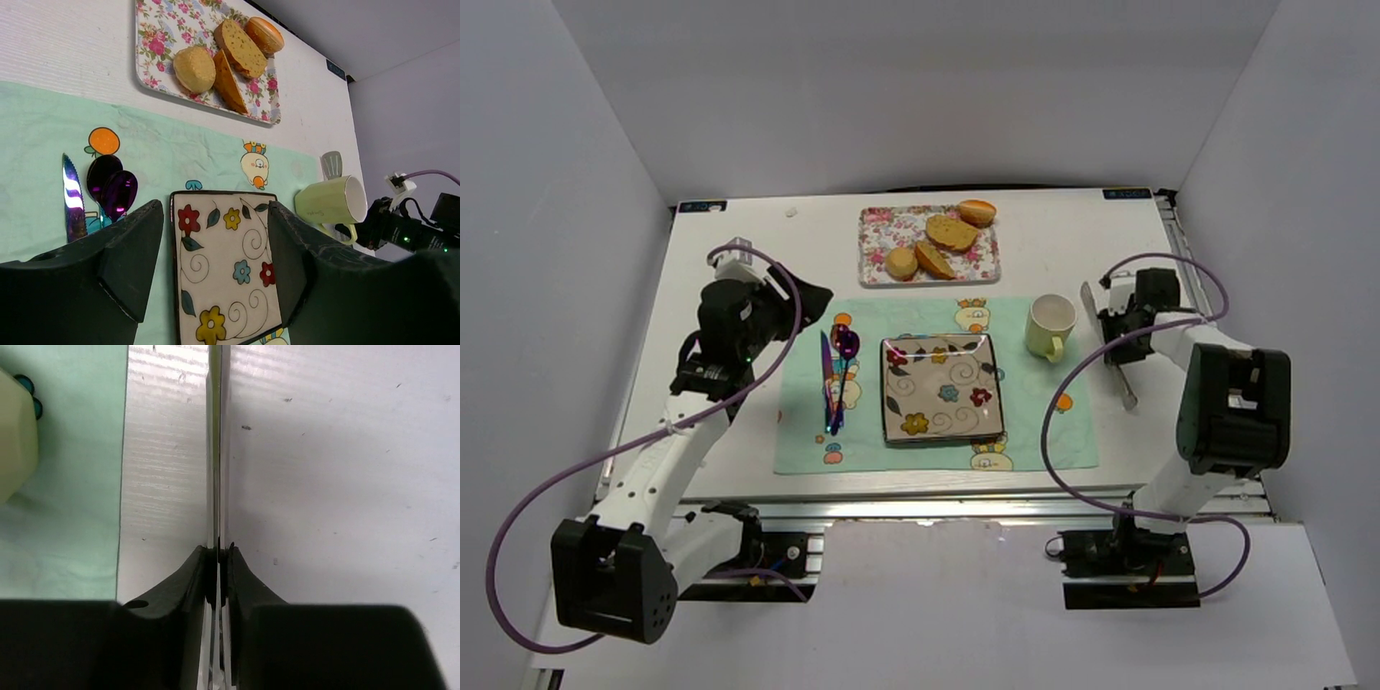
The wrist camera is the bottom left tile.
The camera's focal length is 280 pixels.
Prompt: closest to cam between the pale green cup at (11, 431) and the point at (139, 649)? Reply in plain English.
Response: The point at (139, 649), by the look of it.

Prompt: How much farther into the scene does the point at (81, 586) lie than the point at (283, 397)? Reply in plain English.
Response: Around 3.5 cm, I think.

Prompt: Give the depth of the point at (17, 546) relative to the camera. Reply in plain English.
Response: It's about 15.1 cm away.

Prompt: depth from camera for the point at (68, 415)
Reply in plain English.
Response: Around 12.7 cm.

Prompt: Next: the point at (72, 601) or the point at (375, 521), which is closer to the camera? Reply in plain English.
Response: The closer one is the point at (72, 601).

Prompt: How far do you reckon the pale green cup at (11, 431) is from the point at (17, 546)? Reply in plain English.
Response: That's roughly 7.4 cm.

